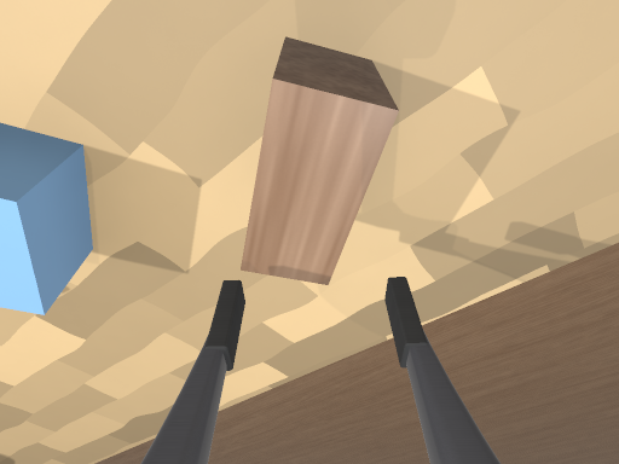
Q: Of the two, the spot at pixel (125, 157) and the block at (314, 160), which is closest to the camera? Reply in plain English.
A: The block at (314, 160) is in front.
Q: Give the depth of the spot at pixel (363, 268) relative to the camera. Measure in m. Reply in plain English.
A: Looks like 0.237 meters.
Q: How far does the spot at pixel (265, 451) lie from the point of view of this shot in m? Reply in plain English.
A: 2.280 meters.
Q: Do you think the spot at pixel (96, 337) or the spot at pixel (539, 254) is closer to the camera? Reply in plain English.
A: the spot at pixel (539, 254)
